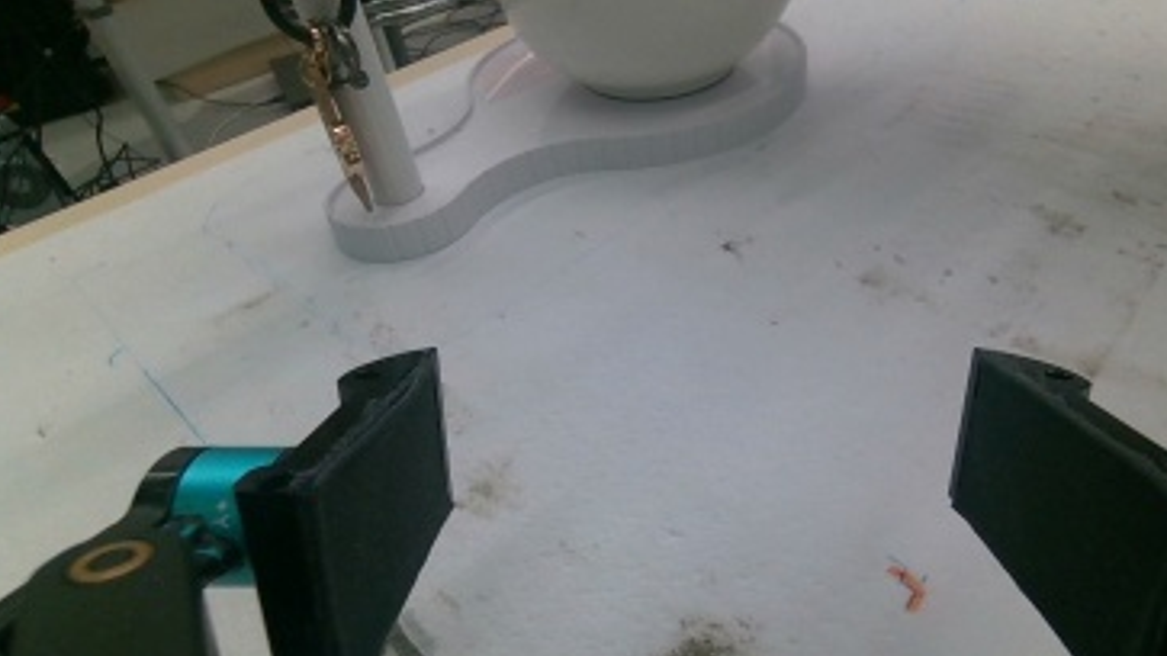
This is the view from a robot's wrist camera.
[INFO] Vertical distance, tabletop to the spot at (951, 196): 0.0 inches.
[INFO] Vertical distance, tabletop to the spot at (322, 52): 2.9 inches.
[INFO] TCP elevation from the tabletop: 2.4 inches.
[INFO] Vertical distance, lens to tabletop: 5.9 inches.
